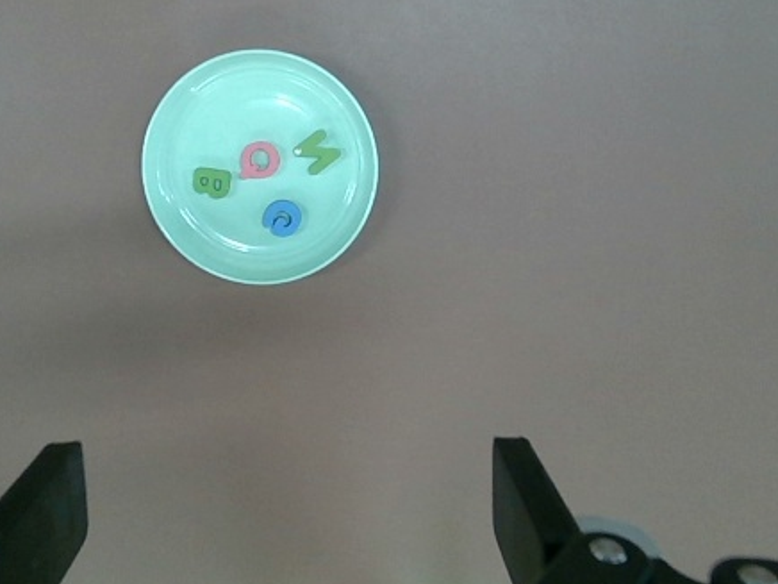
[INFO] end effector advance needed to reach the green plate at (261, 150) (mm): 444
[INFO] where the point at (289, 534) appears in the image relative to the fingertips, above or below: below
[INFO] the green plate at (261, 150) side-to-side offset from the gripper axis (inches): 2 to the left
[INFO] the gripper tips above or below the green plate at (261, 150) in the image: below
